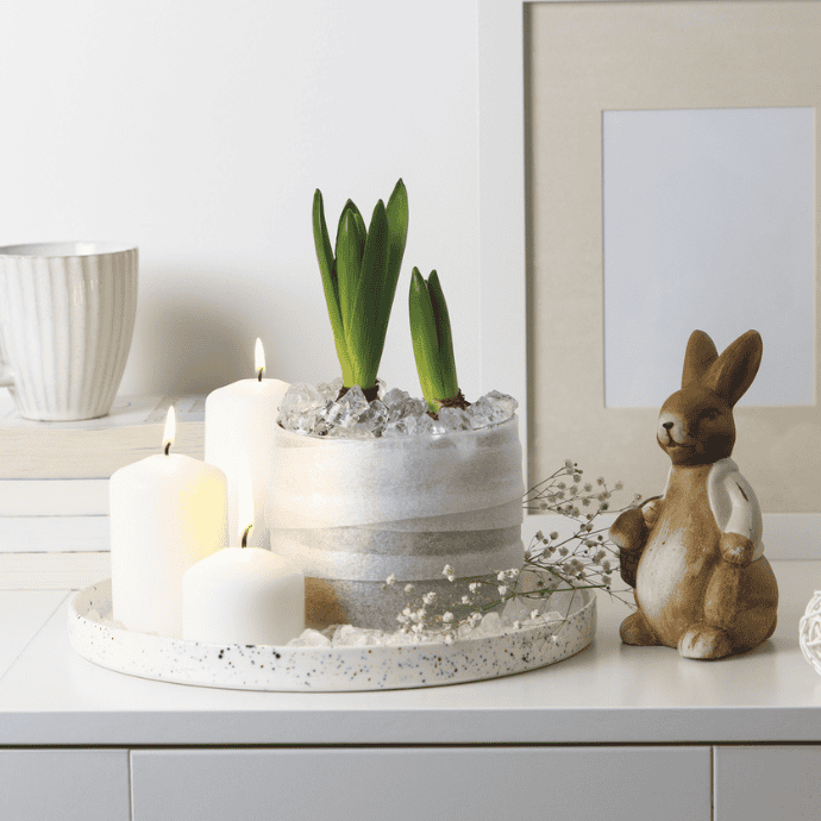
Compute the depth of the lit pillar candle at column 161, row 533 in camera coordinates. [mm] Roughly is fine. -> around 931 millimeters
I'd like the distance from the camera to the green hyacinth sprout at column 361, row 280. [mm] Roughly is fine. -> around 916 millimeters
For the ribbed gray ceramic pot at column 394, row 516 and the baby's breath sprig, which is farther from the camera? -> the baby's breath sprig
What depth would a depth sensor at the camera report for the round ceramic tray at column 326, row 658, in mm? Roughly is fine. -> around 868 millimeters
What's the camera's distance to the brown rabbit figurine, in mm? Roughly is fine. -> around 901 millimeters
How far would I have to move to get from the round ceramic tray at column 326, row 658 to the lit pillar candle at column 161, row 533 in a straight line, in mm? Roughly is fine. -> around 133 millimeters
how far apart the brown rabbit figurine at column 701, row 521 and the green hyacinth sprout at column 361, row 280
[mm] Roughly is fine. -> around 235 millimeters
